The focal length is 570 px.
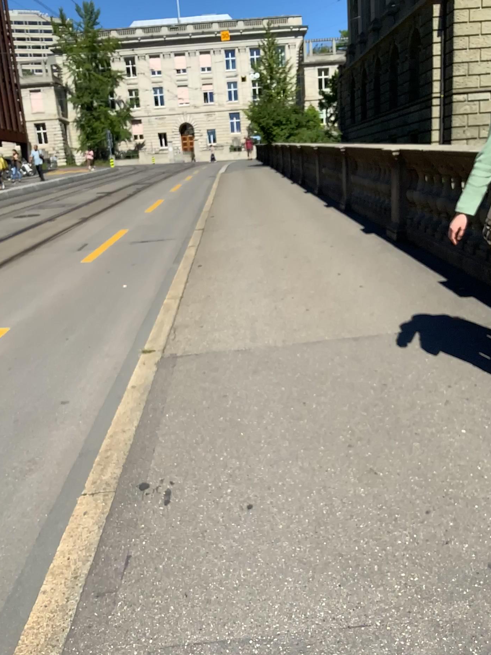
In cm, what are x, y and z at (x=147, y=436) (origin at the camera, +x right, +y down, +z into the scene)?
(-48, 53, 278)

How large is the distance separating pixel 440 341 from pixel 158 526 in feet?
7.40

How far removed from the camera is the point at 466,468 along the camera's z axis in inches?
88.8

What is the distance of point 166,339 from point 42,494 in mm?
1722

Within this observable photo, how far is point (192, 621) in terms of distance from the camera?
167 cm

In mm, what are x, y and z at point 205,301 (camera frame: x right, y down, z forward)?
(-332, -213, 4737)

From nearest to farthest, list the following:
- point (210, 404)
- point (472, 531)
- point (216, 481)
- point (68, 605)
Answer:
1. point (68, 605)
2. point (472, 531)
3. point (216, 481)
4. point (210, 404)

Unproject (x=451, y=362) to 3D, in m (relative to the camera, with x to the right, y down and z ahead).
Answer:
(1.19, 0.20, 3.29)

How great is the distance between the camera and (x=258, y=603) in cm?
172

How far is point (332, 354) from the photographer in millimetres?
3580

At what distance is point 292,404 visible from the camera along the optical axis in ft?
9.66

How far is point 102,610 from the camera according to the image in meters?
1.75

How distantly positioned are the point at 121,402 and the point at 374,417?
1412mm

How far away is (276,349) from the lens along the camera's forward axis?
12.3 feet

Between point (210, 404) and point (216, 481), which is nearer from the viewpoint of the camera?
point (216, 481)

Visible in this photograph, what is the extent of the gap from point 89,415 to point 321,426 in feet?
4.42

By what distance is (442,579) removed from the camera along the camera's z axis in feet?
5.68

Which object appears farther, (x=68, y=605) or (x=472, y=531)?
(x=472, y=531)

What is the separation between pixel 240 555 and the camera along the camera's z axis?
192cm

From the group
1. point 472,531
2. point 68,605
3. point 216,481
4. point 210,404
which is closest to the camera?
point 68,605

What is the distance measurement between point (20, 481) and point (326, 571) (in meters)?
1.55

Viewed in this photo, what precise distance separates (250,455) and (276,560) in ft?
2.24
